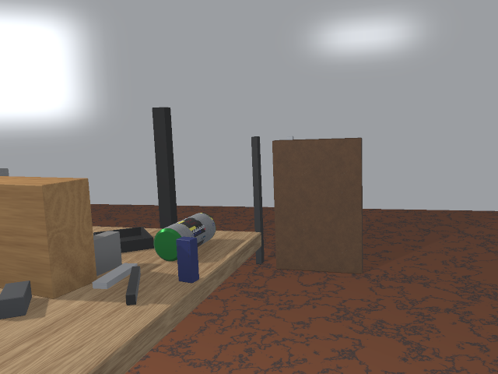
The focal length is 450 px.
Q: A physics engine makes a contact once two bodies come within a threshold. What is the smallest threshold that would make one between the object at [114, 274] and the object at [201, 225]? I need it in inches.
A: 1.7 inches.
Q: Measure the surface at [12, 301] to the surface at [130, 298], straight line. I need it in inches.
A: 5.1 inches.
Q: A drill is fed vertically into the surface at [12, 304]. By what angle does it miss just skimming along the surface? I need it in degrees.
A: 0°.
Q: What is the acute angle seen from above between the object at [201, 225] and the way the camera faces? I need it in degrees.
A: 19°.
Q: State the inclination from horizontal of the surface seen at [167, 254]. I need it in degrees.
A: 89°.
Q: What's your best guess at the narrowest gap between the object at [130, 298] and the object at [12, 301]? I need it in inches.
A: 4.4 inches.
